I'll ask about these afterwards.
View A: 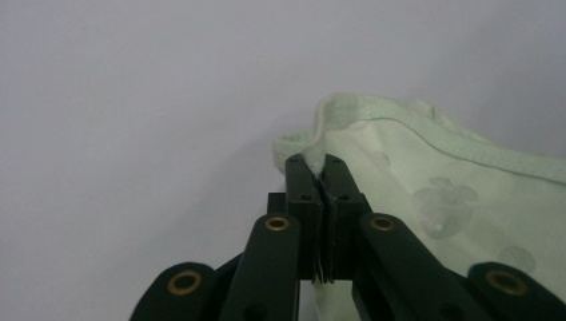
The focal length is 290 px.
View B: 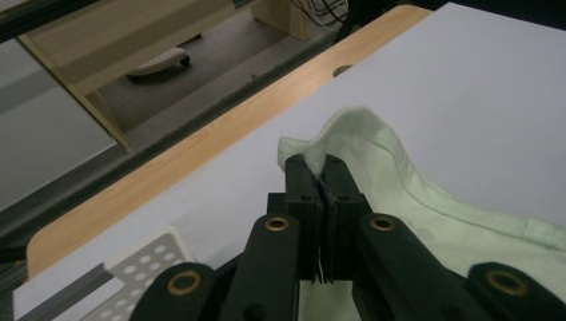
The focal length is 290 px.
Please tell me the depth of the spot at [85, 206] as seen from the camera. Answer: 42.4 centimetres
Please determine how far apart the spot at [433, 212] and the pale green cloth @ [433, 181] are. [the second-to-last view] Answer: 1.8 centimetres
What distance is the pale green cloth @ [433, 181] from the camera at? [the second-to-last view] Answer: 14.6 centimetres
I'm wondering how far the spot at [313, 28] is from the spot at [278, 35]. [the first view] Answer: 2.7 centimetres
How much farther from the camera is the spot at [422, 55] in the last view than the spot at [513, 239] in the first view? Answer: 33.6 centimetres
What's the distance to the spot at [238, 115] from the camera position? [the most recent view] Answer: 48.6 centimetres
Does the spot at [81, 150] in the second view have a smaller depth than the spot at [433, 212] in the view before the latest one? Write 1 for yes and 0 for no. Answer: 0
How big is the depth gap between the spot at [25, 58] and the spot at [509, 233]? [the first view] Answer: 8.3 centimetres
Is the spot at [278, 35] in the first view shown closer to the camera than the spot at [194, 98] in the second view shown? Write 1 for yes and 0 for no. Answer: 1
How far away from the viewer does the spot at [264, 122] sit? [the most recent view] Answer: 46.4 centimetres
